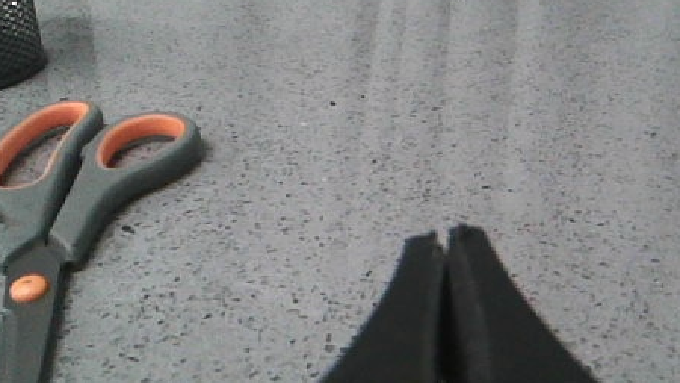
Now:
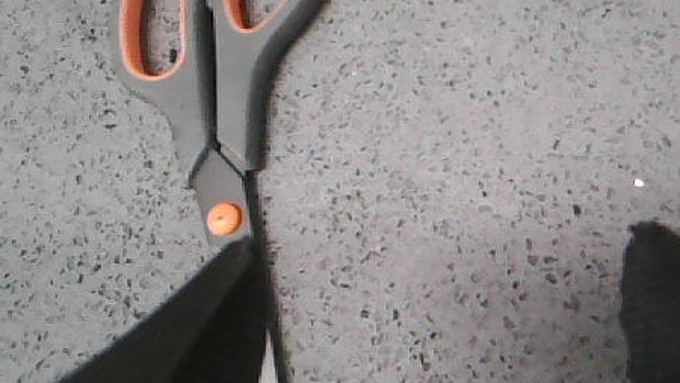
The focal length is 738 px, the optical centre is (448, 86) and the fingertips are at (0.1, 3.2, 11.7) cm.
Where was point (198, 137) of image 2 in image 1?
[32, 227]
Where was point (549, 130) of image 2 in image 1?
[364, 264]
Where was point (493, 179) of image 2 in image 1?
[306, 291]
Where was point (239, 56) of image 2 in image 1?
[96, 182]
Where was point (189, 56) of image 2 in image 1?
[48, 177]
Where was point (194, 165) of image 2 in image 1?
[17, 249]
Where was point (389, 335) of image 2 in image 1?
out of view
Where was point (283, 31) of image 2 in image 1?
[143, 173]
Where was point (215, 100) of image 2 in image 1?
[59, 208]
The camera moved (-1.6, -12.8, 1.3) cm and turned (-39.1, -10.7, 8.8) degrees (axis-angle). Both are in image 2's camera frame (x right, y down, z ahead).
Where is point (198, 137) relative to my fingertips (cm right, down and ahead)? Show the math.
Same point in image 1: (32, 227)
Lens distortion: small
Without the rotation = (32, 227) rotated by (39.1, 10.7, -8.8) degrees = (162, -243)
Shift in y = -243 - 137 = -380 px
Pixels from centre = -243 - 86 = -329 px
Depth = (focal length * move down - pixels from centre * move ahead) / shift = (738 * (-12.8) - (-329) * 1.3) / (-380) = (-9446.4 - (-427.7)) / (-380) = -9018.7 / (-380) = 23.7 cm
Right of the camera = (x - centre x) * depth / focal length = (198 - 448) * 23.7 / 738 = -8.0 cm
Down from the camera = (y - centre y) * depth / focal length = (137 - 86) * 23.7 / 738 = 1.6 cm
From the fingertips = (right, down, depth) - fingertips = (-8.0, 1.6, 23.7) - (0.1, 3.2, 11.7) = (-8.1, -1.6, 12.0) cm
Would the fingertips close on that exact spot? no
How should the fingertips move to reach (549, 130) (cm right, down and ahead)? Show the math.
Same point in image 1: (364, 264)
Lens distortion: small
Without the rotation = (364, 264) rotated by (39.1, 10.7, -8.8) degrees = (494, -265)
Shift in y = -265 - 130 = -395 px
Pixels from centre = -265 - 86 = -351 px
Depth = (focal length * move down - pixels from centre * move ahead) / shift = (738 * (-12.8) - (-351) * 1.3) / (-395) = (-9446.4 - (-456.3)) / (-395) = -8990.1 / (-395) = 22.8 cm
Right of the camera = (x - centre x) * depth / focal length = (549 - 448) * 22.8 / 738 = 3.1 cm
Down from the camera = (y - centre y) * depth / focal length = (130 - 86) * 22.8 / 738 = 1.4 cm
From the fingertips = (right, down, depth) - fingertips = (3.1, 1.4, 22.8) - (0.1, 3.2, 11.7) = (3.0, -1.8, 11.1) cm
Would the fingertips close on that exact spot? no
